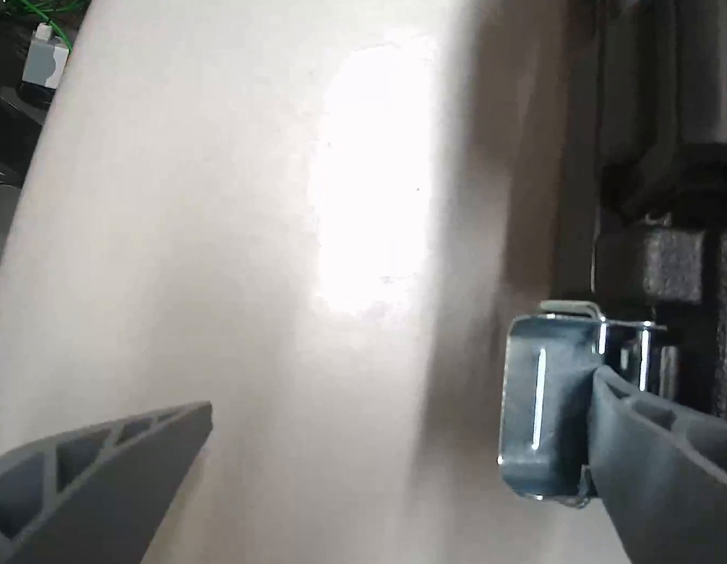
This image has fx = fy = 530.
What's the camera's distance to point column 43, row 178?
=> About 0.152 meters
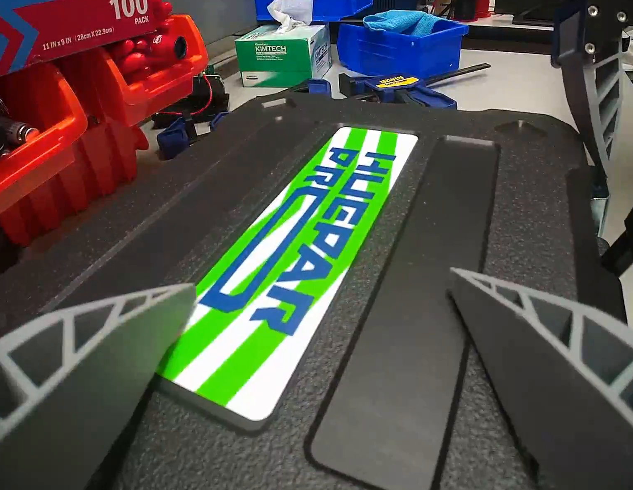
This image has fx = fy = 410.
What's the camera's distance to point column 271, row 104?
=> About 0.230 meters
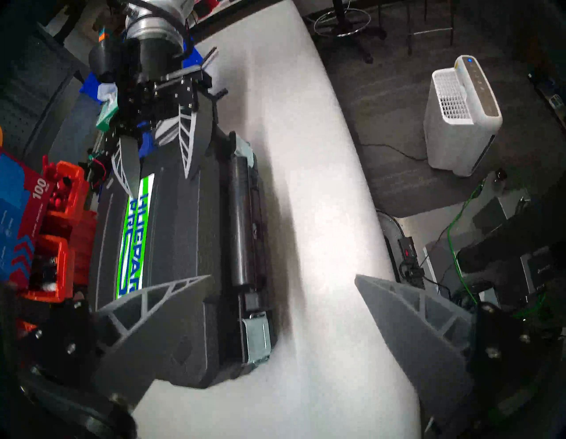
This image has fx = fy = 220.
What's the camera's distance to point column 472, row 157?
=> About 0.817 meters
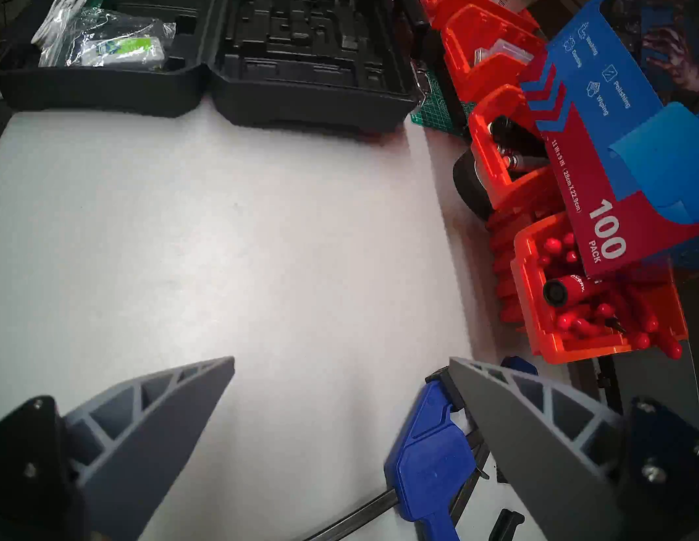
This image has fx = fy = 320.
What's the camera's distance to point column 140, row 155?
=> About 0.271 meters
